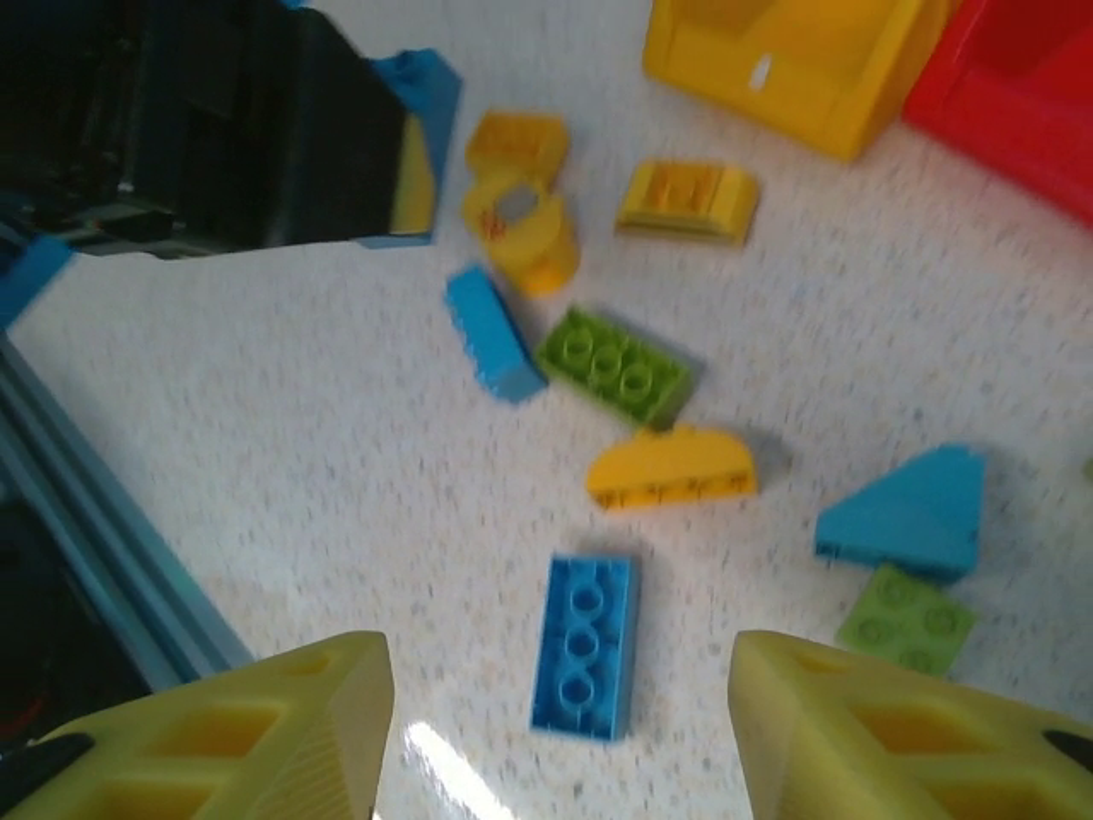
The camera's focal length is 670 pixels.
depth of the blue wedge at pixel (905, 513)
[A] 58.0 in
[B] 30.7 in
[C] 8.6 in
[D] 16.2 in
C
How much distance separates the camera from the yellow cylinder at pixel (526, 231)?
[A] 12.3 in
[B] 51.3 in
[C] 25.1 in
A
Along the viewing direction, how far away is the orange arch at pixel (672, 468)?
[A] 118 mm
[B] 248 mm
B
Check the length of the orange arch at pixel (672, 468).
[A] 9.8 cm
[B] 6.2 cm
B
